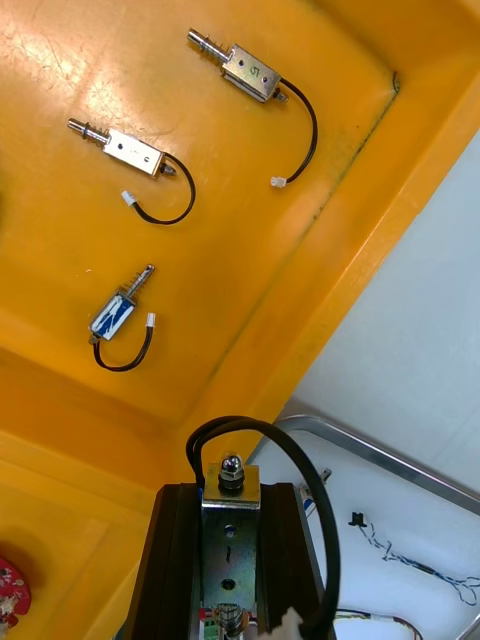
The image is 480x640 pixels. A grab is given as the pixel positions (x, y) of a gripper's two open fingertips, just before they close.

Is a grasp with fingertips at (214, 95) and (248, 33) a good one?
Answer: Yes

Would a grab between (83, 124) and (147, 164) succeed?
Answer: No

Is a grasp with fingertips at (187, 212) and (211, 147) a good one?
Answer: No

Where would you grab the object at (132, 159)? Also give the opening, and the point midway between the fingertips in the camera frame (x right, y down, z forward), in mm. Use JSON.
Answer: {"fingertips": [[112, 178], [136, 116]], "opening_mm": 36, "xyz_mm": [-60, -91, 220]}

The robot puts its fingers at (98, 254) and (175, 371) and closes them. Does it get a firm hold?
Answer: Yes

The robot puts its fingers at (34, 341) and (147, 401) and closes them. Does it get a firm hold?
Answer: No

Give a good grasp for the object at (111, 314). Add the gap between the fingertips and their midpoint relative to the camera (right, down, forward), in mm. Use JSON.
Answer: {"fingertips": [[91, 290], [168, 342]], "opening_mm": 57, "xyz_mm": [-62, 4, 245]}

